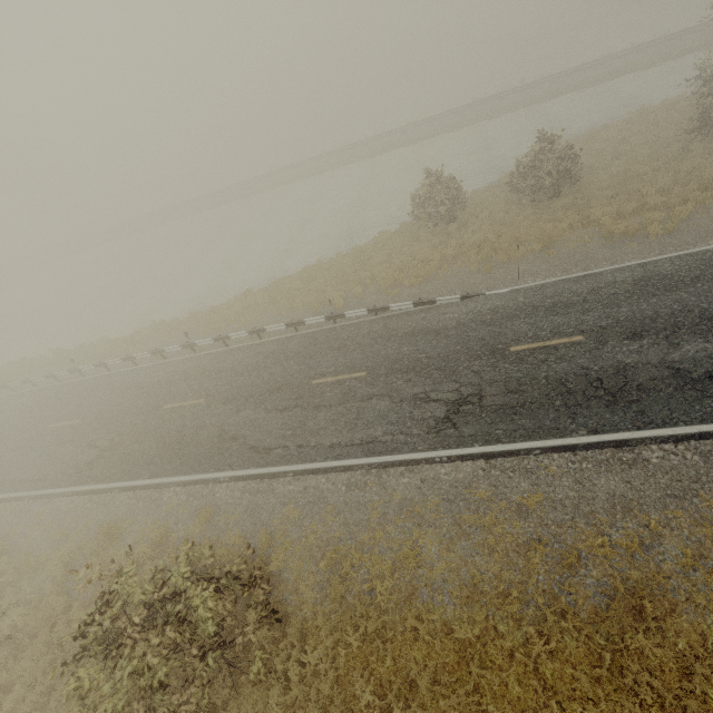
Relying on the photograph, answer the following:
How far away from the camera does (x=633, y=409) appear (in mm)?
9492

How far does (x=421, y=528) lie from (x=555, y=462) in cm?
389

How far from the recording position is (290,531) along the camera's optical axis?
10305mm

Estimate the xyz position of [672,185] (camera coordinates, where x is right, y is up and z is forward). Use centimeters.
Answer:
(1459, 790, 1647)

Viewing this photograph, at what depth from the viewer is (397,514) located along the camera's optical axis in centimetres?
970

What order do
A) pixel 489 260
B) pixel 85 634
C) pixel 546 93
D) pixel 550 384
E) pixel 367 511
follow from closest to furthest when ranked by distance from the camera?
pixel 85 634 < pixel 367 511 < pixel 550 384 < pixel 489 260 < pixel 546 93

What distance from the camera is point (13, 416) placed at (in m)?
20.2

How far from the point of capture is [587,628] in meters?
6.80

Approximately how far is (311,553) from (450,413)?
18.6 ft

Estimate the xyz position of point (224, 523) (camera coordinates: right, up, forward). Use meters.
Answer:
(-4.13, -5.20, 11.14)

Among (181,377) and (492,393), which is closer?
(492,393)

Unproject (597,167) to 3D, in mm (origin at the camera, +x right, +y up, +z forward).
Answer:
(13214, 10345, 19531)

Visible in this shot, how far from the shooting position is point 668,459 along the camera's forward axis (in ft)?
28.1

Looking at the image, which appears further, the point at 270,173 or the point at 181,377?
the point at 270,173

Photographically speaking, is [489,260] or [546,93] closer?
[489,260]

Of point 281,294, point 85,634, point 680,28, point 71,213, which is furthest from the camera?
point 71,213

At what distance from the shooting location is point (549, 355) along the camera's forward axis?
452 inches

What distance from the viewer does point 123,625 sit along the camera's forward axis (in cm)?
650

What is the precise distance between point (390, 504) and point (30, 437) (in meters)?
19.1
